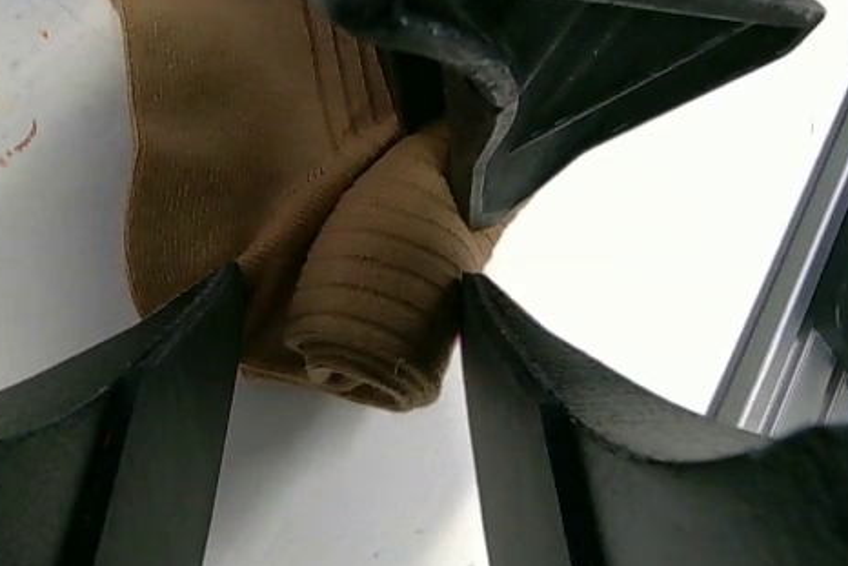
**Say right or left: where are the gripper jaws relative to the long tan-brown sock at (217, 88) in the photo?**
right

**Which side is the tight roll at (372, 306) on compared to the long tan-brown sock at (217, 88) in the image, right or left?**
right

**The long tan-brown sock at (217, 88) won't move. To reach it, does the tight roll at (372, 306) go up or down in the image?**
up

